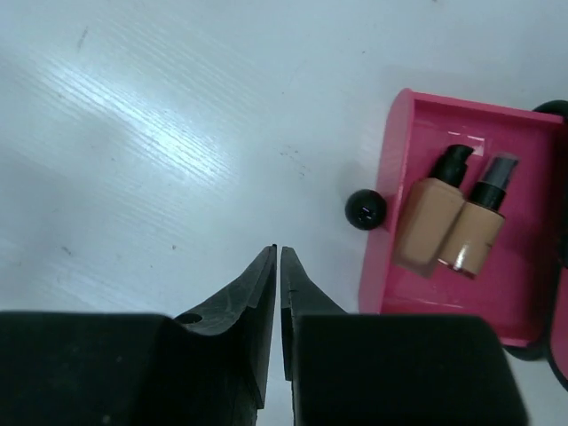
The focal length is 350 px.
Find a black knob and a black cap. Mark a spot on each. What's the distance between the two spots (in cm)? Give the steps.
Black knob: pixel (366, 208), depth ≈ 24.7 cm
Black cap: pixel (450, 168), depth ≈ 25.0 cm
Difference across the image ≈ 6.8 cm
Depth difference = 25.0 - 24.7 = 0.3 cm
Total distance = √(difference across the image² + depth difference²) = √(6.8² + 0.3²) = 6.8 cm
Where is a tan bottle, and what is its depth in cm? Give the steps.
Location: (435, 201)
Edge pixels: (404, 267), (460, 145)
Apparent span = √((460 - 404)² + (267 - 145)²) = 134 px
Real span ≈ 9.8 cm
Distance = focal length × real span / apparent span = 350 × 9.8 / 134 = 25.6 cm
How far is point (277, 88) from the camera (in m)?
0.260
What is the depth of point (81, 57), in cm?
24.0
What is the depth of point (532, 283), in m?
0.286
